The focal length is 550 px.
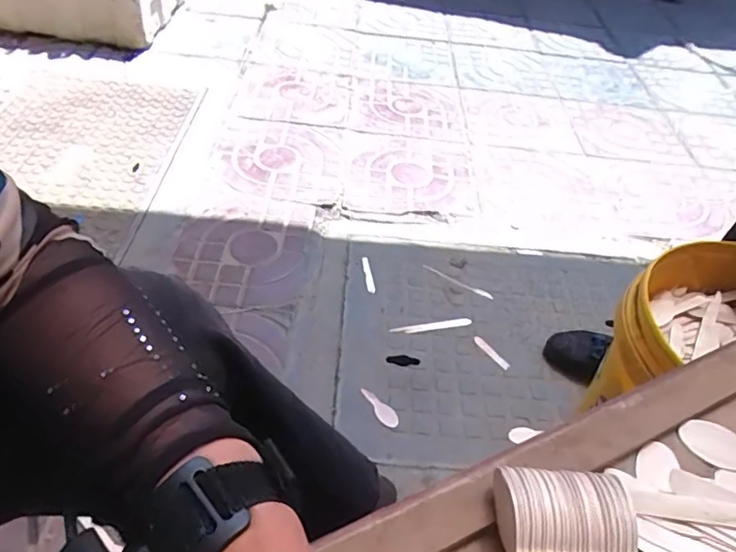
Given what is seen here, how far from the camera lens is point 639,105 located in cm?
168.3

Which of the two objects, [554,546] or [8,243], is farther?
[554,546]

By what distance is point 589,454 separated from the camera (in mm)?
365

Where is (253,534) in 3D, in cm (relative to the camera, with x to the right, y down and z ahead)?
(-4.1, 9.3, 19.9)

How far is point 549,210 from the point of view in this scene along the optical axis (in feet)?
4.25

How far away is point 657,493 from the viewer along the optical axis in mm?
349

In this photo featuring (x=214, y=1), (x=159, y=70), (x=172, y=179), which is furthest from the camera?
(x=214, y=1)

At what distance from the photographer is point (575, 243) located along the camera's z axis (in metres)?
1.24

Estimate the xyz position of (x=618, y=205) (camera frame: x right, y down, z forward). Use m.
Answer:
(0.599, -0.167, 1.315)

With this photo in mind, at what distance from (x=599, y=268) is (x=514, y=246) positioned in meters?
0.18

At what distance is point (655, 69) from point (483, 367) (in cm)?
151.5

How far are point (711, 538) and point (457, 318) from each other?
0.71m

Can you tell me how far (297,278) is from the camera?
1.05 m

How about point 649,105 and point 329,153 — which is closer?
point 329,153

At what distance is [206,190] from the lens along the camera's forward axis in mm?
1214

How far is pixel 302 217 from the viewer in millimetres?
1180

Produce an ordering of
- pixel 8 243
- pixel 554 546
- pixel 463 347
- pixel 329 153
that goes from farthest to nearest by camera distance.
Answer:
pixel 329 153
pixel 463 347
pixel 554 546
pixel 8 243

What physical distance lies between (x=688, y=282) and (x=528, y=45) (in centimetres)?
140.9

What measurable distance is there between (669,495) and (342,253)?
2.832ft

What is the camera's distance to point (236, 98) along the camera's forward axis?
1435 mm

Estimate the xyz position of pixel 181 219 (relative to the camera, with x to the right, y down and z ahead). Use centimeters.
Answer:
(-38.6, -11.8, 114.3)

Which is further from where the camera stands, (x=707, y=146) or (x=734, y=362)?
(x=707, y=146)

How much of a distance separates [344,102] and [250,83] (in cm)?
26.9
